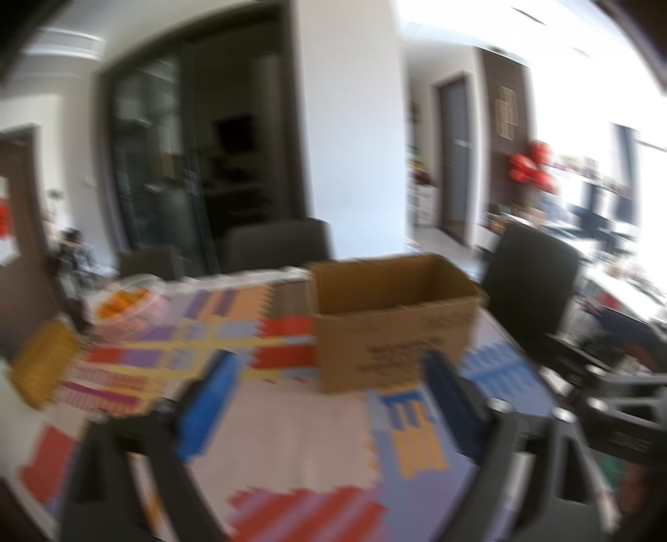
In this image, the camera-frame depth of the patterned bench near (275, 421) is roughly 0.3 metres.
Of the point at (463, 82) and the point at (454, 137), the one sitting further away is the point at (454, 137).
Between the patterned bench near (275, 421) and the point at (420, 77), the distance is 4.2 metres.
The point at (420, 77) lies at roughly 2.7 metres from the camera.
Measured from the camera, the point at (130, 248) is 1.6 metres away.
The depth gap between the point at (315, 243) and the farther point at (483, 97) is 0.8 metres.
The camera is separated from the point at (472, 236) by 2.5 metres.
